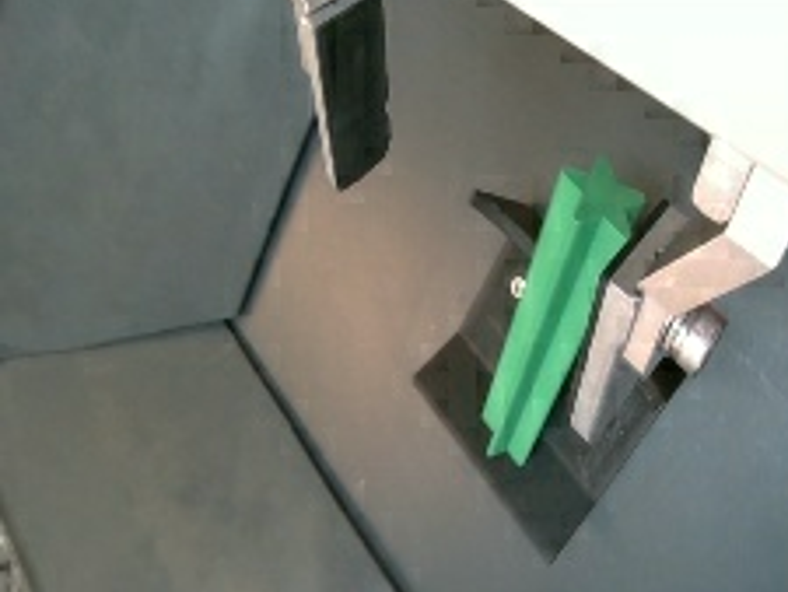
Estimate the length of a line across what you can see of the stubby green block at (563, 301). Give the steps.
Actual size ≈ 15.0 cm
Edge pixels: (511, 457), (609, 165)
Apparent size = √((609 - 511)² + (457 - 165)²) = 308 px
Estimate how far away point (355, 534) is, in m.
0.422
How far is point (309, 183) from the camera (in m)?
0.426
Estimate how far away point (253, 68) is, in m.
0.391
